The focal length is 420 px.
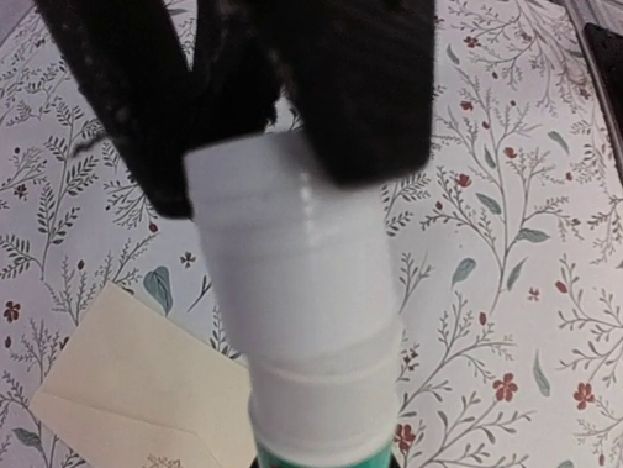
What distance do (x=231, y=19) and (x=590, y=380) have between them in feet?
0.991

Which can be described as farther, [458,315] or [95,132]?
[95,132]

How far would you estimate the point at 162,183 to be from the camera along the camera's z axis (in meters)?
0.043

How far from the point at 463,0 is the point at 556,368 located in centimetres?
40.0

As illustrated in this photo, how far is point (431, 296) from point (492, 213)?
3.31 inches

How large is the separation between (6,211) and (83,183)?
0.079 meters

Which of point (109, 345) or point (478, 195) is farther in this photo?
point (478, 195)

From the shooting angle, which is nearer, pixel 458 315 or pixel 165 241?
pixel 458 315

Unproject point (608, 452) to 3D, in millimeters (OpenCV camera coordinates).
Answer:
(203, 148, 211)

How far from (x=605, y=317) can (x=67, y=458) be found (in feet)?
1.265

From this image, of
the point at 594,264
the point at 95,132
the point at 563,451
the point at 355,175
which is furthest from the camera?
the point at 95,132

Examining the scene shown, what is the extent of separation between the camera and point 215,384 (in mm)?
239

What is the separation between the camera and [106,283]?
26.7cm

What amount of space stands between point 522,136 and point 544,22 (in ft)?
0.692

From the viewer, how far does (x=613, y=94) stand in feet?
1.149

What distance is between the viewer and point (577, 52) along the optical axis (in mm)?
385

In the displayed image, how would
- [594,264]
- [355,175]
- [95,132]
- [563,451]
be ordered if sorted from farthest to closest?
[95,132]
[594,264]
[563,451]
[355,175]

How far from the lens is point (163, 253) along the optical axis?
0.276 m

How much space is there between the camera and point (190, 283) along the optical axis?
267mm

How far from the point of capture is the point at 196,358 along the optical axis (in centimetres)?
24.5

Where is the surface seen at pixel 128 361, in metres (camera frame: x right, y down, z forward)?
(-0.117, 0.080, 0.243)

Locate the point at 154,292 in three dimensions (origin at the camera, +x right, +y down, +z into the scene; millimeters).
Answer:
(-104, 38, 265)

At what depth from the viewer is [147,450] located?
21.9 cm
